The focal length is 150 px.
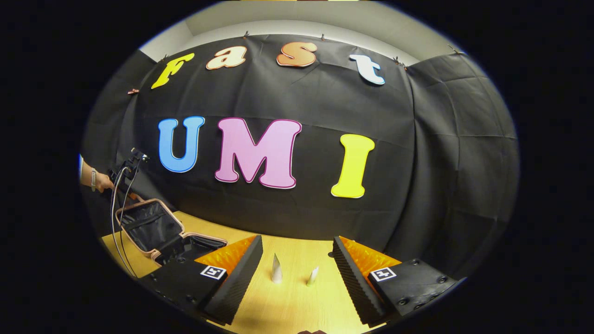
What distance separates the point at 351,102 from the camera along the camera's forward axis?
0.576 m

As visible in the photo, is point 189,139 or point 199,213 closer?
point 189,139

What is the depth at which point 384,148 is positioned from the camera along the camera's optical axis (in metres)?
0.603

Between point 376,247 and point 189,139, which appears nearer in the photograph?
point 189,139

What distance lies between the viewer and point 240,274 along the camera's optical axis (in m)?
0.069

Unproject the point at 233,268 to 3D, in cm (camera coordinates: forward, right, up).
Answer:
(7.4, -4.5, -7.7)

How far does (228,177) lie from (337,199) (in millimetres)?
482

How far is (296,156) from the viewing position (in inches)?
23.12

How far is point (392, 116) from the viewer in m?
0.591

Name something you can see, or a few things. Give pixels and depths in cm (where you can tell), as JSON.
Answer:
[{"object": "smaller tube", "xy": [312, 277], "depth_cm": 33.1}, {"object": "table", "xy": [297, 301]}]

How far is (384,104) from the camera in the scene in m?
0.583

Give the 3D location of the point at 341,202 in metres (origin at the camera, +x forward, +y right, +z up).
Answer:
(0.624, 0.195, -0.160)

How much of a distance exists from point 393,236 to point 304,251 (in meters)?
0.520

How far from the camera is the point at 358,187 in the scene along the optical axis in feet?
2.014

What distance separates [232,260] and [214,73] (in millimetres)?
868

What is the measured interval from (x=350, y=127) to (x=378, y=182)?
12.44 inches

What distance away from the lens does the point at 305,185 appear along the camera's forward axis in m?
0.605
